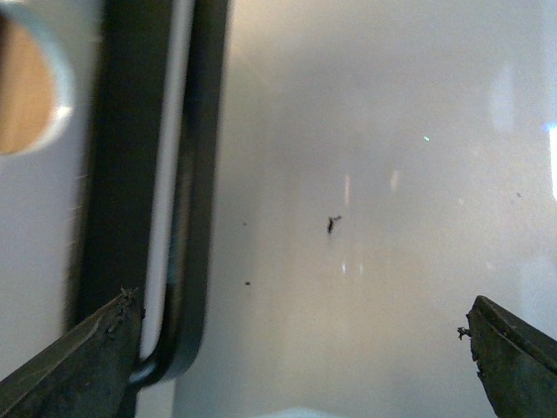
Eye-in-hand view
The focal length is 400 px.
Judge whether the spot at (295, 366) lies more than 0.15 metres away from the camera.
yes
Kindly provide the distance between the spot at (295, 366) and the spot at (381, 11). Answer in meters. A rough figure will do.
0.26
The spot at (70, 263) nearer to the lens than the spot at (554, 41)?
yes
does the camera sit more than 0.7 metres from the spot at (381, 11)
no
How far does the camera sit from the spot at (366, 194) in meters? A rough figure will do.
0.27
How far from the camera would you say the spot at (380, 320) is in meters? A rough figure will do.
0.25
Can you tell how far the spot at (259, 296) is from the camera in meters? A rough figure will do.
0.29
